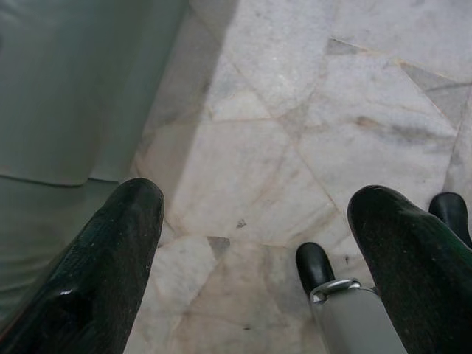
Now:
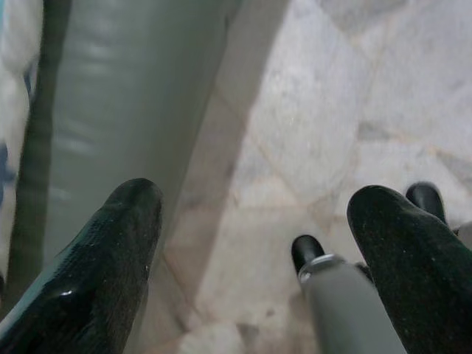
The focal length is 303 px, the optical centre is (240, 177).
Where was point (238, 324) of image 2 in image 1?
[209, 237]
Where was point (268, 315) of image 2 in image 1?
[238, 226]
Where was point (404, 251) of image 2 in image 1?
on the gripper
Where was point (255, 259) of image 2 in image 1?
[227, 171]
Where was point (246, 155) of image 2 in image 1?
[221, 71]
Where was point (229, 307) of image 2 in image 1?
[201, 220]
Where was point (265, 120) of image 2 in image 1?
[240, 39]
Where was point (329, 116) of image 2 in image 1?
[300, 33]
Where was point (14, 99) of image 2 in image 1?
out of view
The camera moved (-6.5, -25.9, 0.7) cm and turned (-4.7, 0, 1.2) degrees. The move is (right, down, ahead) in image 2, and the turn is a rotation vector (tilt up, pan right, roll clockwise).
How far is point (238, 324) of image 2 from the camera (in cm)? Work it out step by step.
In image 1: (209, 237)
Lens distortion: small
Without the rotation = (209, 237) rotated by (4.7, 0, -1.2) degrees = (210, 212)
Parallax in y = 212 - 324 = -112 px
Pixels from centre = 212 - 177 = 35 px
Depth = (focal length * move down - pixels from centre * move ahead) / parallax = (303 * (-25.9) - 35 * 0.7) / (-112) = (-7847.7 - 24.5) / (-112) = -7872.2 / (-112) = 70.3 cm
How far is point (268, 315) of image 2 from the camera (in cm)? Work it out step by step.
In image 1: (238, 226)
Lens distortion: small
Without the rotation = (238, 226) rotated by (4.7, 0, -1.2) degrees = (239, 201)
Parallax in y = 201 - 315 = -114 px
Pixels from centre = 201 - 177 = 24 px
Depth = (focal length * move down - pixels from centre * move ahead) / parallax = (303 * (-25.9) - 24 * 0.7) / (-114) = (-7847.7 - 16.8) / (-114) = -7864.5 / (-114) = 69.0 cm
